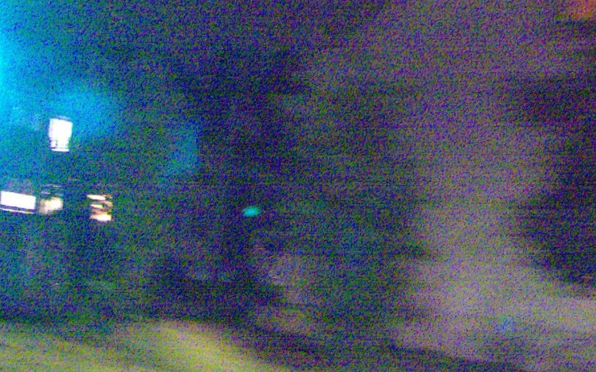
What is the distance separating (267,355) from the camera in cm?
1218

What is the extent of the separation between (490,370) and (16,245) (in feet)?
32.8

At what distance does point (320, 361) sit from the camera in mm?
12257

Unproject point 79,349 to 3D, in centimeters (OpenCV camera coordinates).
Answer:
(-280, 206, 939)

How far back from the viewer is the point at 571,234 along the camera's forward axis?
7.34 m

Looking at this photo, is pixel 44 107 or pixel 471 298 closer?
pixel 471 298

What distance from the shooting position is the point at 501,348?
16.1 meters

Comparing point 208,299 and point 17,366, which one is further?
point 208,299

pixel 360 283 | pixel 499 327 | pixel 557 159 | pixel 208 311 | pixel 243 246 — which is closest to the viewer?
pixel 557 159

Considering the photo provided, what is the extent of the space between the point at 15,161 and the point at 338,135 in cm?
2383

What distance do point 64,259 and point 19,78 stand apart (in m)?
16.9

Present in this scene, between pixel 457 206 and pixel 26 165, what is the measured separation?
20.3 m

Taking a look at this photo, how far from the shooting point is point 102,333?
414 inches

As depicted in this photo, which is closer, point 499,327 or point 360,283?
point 360,283

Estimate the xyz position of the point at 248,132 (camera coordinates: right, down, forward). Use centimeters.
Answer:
(-271, -282, 4202)

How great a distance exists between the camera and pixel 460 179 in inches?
690

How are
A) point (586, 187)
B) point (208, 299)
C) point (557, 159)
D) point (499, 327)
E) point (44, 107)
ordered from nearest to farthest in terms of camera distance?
1. point (557, 159)
2. point (586, 187)
3. point (499, 327)
4. point (208, 299)
5. point (44, 107)

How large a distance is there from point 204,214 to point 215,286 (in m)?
5.49

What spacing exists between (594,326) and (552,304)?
1107 mm

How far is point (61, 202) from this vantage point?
30.1m

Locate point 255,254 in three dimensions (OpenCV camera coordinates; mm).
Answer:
(-2219, 3624, 38828)

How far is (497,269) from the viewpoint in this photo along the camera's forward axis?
1657 cm

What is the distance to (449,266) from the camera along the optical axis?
1731 cm
